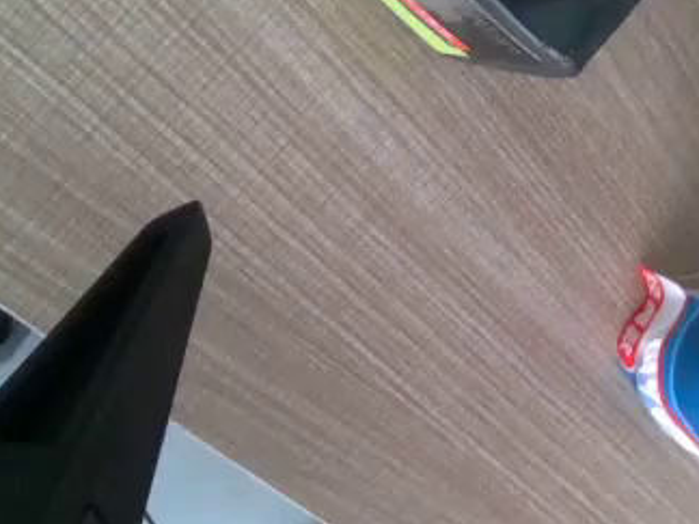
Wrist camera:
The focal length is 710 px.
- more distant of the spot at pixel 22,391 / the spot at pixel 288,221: The spot at pixel 288,221.
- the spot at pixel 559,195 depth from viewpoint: 26.8 cm.
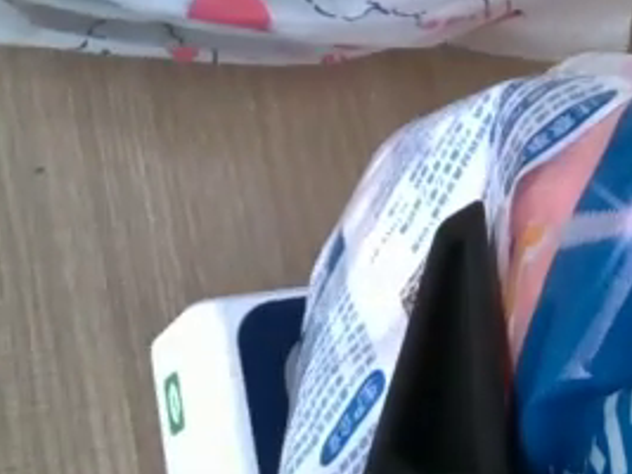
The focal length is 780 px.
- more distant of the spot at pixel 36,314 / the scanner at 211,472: The spot at pixel 36,314.
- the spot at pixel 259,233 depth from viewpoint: 30.2 cm.
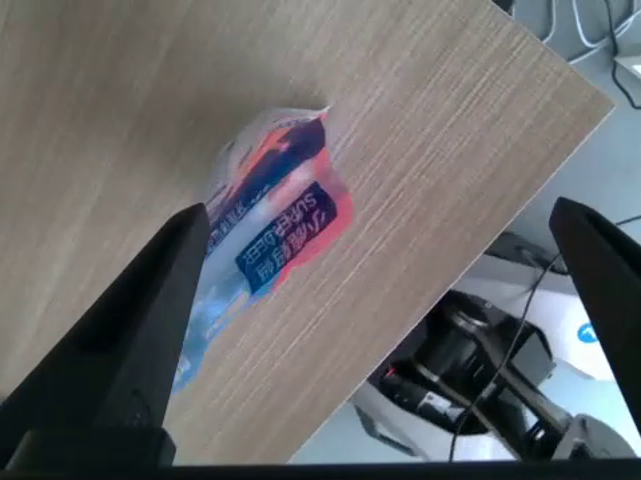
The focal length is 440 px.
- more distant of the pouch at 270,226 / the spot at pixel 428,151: The spot at pixel 428,151.
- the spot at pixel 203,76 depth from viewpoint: 30.3 cm.
